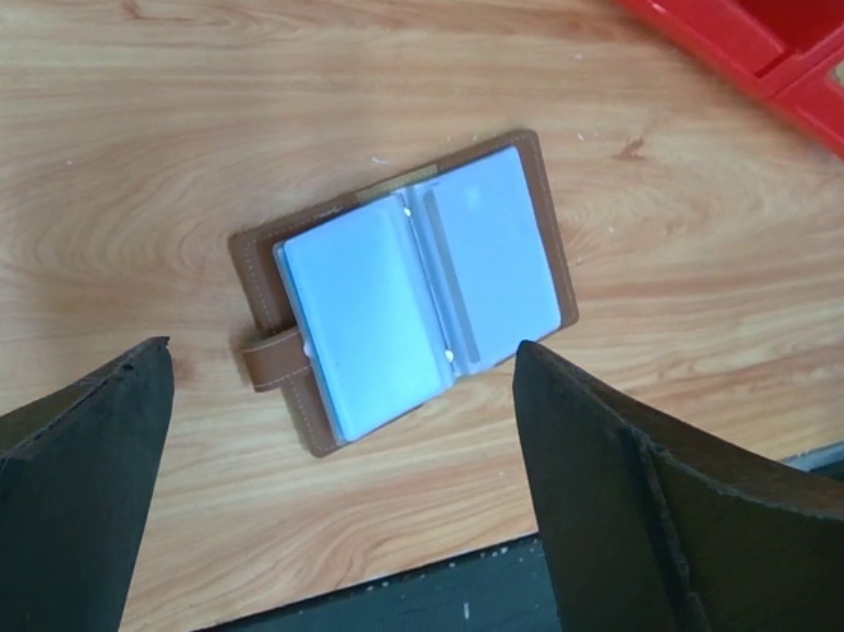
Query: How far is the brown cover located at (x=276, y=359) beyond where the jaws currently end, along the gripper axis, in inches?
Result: 2.4 inches
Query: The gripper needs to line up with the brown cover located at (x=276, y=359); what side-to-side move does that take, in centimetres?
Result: 2.8 centimetres to the left
